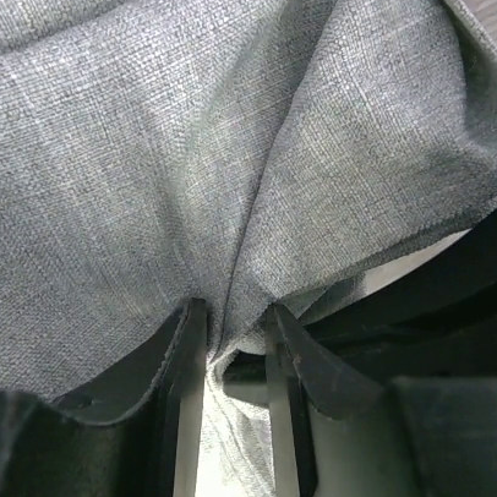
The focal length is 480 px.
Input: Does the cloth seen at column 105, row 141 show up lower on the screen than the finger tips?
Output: No
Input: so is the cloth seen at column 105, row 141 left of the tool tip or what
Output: Yes
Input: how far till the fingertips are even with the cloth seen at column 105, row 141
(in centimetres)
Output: ~1.2 centimetres
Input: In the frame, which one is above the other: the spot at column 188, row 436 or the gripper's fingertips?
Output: The gripper's fingertips
